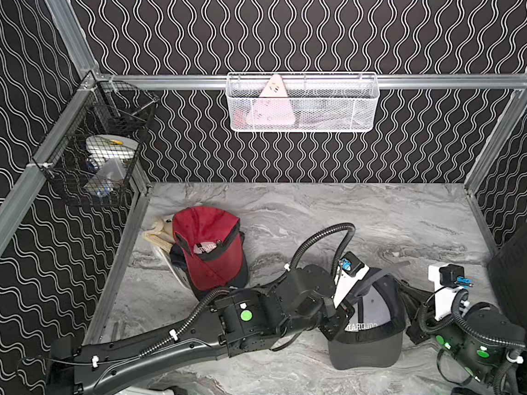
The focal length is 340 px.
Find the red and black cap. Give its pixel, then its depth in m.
(209, 243), 0.953 m
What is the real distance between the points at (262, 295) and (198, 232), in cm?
48.3
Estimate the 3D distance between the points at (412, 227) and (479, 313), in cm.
65.0
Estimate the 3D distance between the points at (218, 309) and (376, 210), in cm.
80.9
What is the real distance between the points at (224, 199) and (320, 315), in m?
0.73
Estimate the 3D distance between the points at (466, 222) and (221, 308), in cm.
95.1
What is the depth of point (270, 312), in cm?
50.3
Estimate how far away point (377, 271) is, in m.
0.65
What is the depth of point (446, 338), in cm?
55.8
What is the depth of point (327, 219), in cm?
113.9
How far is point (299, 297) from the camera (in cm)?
46.7
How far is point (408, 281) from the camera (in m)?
1.00
